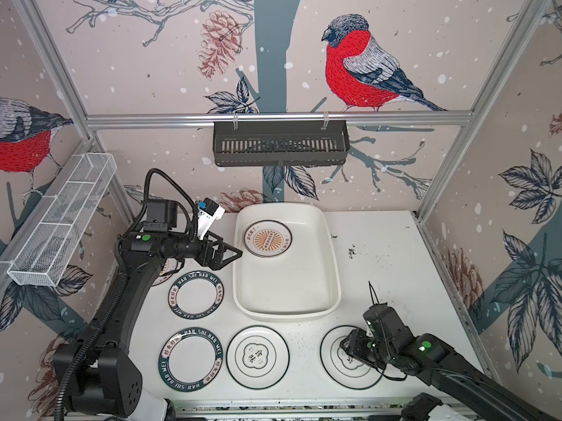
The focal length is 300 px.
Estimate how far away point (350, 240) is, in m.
1.160
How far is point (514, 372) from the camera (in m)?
0.818
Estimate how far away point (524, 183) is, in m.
0.758
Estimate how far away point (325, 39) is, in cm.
81.5
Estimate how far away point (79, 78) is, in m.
0.869
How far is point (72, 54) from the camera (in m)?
0.815
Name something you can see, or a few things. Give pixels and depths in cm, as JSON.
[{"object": "black hanging wire basket", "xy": [236, 144], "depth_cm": 95.6}, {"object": "black corrugated cable", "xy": [110, 302], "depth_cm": 47.6}, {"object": "horizontal aluminium frame bar", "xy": [96, 121], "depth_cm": 93.5}, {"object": "white plastic bin", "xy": [285, 259], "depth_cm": 108.7}]
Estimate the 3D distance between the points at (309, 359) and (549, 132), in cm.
79.9
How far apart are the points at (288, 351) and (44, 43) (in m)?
1.031
